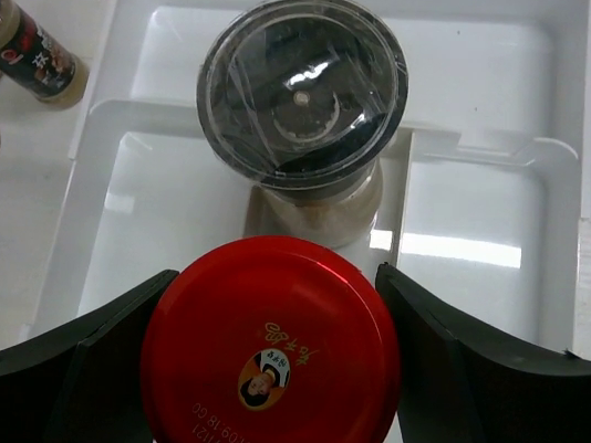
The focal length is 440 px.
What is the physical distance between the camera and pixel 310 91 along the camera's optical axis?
0.125 m

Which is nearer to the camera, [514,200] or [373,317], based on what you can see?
[373,317]

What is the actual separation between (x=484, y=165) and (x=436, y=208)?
37 millimetres

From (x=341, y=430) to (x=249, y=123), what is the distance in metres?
0.084

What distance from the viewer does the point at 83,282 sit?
26.3cm

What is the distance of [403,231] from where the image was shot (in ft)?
0.765

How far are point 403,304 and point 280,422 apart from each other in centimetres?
4.1

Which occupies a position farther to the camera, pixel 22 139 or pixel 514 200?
pixel 22 139

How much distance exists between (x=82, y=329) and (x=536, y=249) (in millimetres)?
226

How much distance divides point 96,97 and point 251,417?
21.7 cm

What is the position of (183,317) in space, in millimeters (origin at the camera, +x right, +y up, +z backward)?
(-27, -23, -106)

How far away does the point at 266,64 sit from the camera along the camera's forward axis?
12.8cm

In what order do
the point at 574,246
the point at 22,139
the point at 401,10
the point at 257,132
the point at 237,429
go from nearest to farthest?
the point at 237,429 < the point at 257,132 < the point at 574,246 < the point at 401,10 < the point at 22,139

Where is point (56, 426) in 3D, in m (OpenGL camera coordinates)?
(-0.038, -0.033, -0.069)

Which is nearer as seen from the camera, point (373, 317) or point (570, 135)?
point (373, 317)

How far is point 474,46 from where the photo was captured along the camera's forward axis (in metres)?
0.265

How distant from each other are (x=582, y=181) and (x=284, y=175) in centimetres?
15.7

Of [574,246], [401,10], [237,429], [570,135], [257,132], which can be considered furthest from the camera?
[401,10]

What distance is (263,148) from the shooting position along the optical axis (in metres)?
0.123

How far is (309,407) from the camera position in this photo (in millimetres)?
101

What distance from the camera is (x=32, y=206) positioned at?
0.930 feet

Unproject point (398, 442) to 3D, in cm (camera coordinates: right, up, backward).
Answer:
(5.4, -11.5, -22.4)

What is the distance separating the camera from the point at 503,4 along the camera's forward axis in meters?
0.254
